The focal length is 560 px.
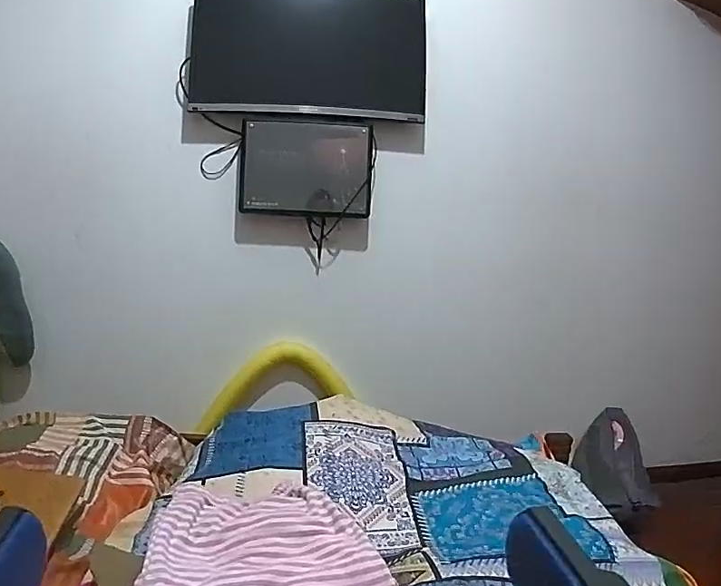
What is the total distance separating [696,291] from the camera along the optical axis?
78.83 inches

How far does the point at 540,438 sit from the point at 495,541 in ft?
2.08

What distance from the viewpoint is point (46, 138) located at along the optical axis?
1585 millimetres

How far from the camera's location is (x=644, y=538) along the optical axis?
1638 millimetres

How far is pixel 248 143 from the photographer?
5.329 feet

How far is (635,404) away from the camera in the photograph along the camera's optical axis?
2032mm

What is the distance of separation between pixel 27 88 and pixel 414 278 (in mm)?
1456

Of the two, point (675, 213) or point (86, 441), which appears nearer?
point (86, 441)

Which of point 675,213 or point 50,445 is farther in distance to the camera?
point 675,213

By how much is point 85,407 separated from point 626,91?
2.28 m

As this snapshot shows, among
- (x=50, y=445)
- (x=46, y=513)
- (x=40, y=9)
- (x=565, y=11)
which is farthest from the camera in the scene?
(x=565, y=11)

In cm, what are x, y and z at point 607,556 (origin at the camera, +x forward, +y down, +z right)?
(65.6, 34.7, 35.5)

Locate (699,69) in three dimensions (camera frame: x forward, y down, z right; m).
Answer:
(1.887, -0.959, 1.445)

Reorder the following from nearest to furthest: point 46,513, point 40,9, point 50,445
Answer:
point 46,513
point 50,445
point 40,9

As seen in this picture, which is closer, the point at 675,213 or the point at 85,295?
the point at 85,295

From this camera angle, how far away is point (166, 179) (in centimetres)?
167.2

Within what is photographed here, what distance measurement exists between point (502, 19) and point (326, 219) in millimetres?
958

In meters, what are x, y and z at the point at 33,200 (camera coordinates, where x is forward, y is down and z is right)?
(1.602, -0.337, -1.064)

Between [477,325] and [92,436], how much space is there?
1.28m

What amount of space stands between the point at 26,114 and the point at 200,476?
4.657 ft

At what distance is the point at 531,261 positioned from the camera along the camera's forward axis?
6.151 ft

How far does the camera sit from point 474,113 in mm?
1778

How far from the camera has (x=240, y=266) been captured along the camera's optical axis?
174.3 cm
